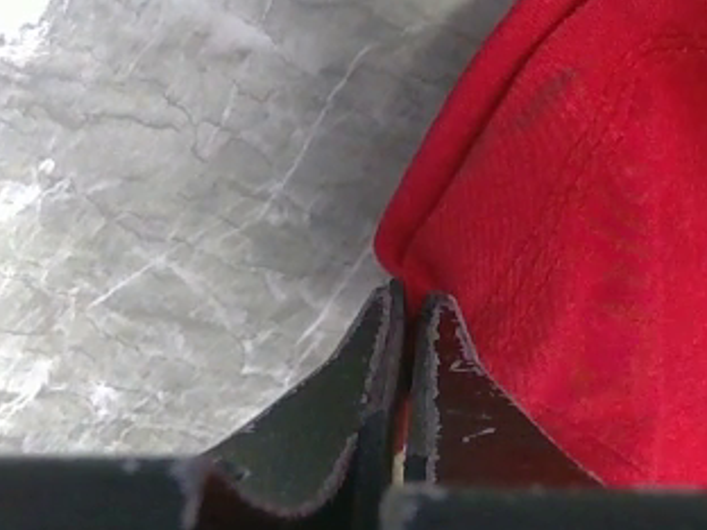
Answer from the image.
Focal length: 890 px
> the depth at the point at <91, 218>?
approximately 16.3 cm
> What distance separates the point at <30, 238> from the camera?
approximately 16.3 cm
> From the camera, how far is the point at <157, 254>?
approximately 17.0 cm
> the depth at the point at <544, 191>?
approximately 16.1 cm
